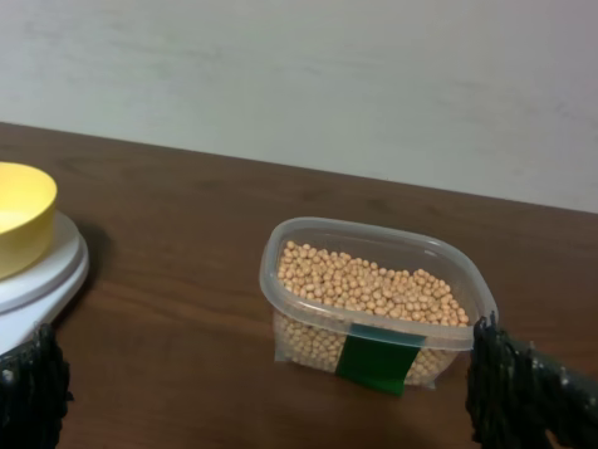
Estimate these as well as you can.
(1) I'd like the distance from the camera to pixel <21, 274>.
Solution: 27 centimeters
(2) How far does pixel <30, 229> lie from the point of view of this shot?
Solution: 26 centimeters
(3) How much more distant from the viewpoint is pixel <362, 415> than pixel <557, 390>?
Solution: 20 centimeters
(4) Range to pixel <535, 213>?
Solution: 57 centimeters
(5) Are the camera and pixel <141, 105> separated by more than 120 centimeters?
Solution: no
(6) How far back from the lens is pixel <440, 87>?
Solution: 55 centimeters
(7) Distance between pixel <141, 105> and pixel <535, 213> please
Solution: 56 centimeters
